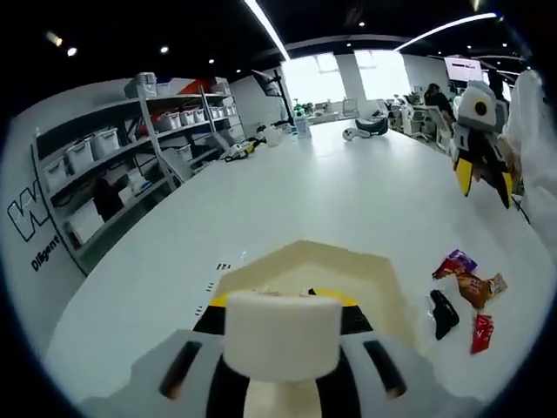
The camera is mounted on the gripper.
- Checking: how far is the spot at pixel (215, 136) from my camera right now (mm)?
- 1961 mm
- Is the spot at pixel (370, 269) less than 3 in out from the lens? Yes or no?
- no
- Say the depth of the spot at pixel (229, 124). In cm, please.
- 383.5 cm
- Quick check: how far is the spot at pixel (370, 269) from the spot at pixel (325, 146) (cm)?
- 66.8 cm
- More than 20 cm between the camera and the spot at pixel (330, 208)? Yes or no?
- yes
